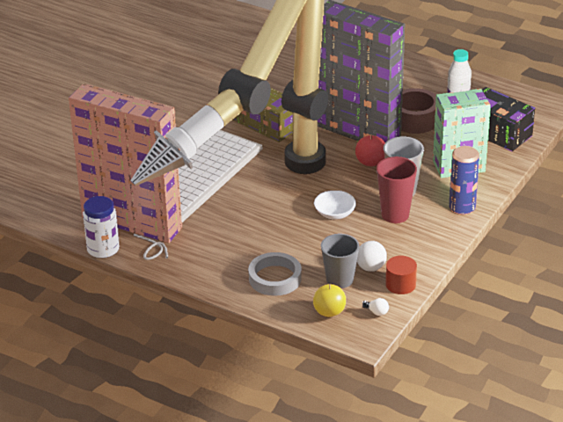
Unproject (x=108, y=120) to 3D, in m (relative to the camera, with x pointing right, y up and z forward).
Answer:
(-0.321, 0.169, 3.067)

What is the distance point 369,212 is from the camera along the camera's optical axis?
10.673ft

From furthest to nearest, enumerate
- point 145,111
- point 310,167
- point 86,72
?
point 86,72 > point 310,167 > point 145,111

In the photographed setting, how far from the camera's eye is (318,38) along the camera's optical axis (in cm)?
320.1

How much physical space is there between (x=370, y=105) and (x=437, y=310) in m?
0.810

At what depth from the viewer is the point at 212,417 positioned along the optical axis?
3733 mm

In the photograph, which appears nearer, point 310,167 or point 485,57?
point 310,167

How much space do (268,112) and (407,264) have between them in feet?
1.778

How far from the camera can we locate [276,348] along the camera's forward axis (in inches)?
153.94

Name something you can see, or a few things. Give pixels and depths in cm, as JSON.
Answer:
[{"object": "jar", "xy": [100, 227], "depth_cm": 310.1}]

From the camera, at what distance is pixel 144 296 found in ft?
13.343

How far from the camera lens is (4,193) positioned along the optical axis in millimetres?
3320

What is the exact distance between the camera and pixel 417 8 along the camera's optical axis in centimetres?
513.5

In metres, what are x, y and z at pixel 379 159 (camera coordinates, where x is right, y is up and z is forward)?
(0.198, 0.104, 3.345)

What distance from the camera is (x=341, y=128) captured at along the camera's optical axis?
3452mm

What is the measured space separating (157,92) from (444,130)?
0.687 m

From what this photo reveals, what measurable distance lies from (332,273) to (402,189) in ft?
0.781

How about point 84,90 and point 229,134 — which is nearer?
point 84,90
